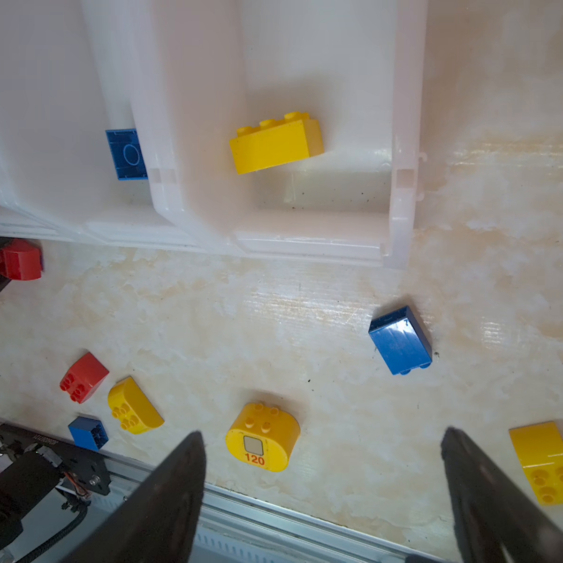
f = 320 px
Question: the blue brick at column 396, row 331 how wide
(Unit: m) Roughly is fine.
Answer: 0.03 m

Question: Camera distance of the yellow brick at column 546, row 462 in m? Roughly is fine.
Answer: It's 0.22 m away.

Question: Estimate the distance from the camera to the blue brick at column 396, row 331. (Unit: m) Roughly is fine.
Answer: Roughly 0.22 m.

